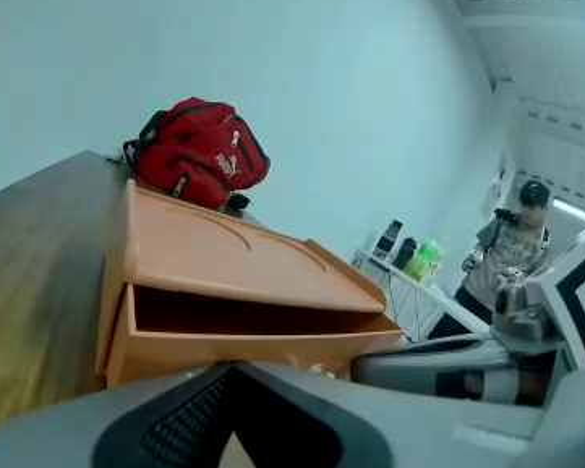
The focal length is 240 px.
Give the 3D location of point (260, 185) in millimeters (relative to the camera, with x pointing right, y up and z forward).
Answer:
(-129, 202, 1004)

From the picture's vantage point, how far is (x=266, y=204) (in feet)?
3.475

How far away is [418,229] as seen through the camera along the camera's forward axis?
6.352 feet

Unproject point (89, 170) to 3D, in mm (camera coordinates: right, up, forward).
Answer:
(-436, 152, 413)

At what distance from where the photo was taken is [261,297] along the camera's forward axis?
0.415 feet

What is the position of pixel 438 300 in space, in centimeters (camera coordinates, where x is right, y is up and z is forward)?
(71.3, -30.4, 114.3)

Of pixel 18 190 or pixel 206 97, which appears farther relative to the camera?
pixel 206 97

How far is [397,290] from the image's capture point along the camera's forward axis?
181.0 cm

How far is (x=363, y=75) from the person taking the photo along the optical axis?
1.097 m

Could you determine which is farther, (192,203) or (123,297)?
(192,203)

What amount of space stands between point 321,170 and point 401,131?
62.2 centimetres

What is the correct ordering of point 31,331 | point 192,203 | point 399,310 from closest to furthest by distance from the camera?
point 31,331 → point 192,203 → point 399,310

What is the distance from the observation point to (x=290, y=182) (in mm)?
1087

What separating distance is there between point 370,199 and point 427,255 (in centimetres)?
43.0

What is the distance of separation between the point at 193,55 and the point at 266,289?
87.9 cm

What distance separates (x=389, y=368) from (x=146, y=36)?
3.168 ft

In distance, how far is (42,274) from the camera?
12.3cm

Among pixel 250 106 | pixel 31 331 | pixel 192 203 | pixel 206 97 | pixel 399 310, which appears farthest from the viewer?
pixel 399 310

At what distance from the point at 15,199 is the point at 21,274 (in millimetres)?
148

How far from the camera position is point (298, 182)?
1.112 m

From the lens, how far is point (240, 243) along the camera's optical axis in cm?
17.1

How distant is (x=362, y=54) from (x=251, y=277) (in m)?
1.312

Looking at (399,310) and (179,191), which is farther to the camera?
(399,310)
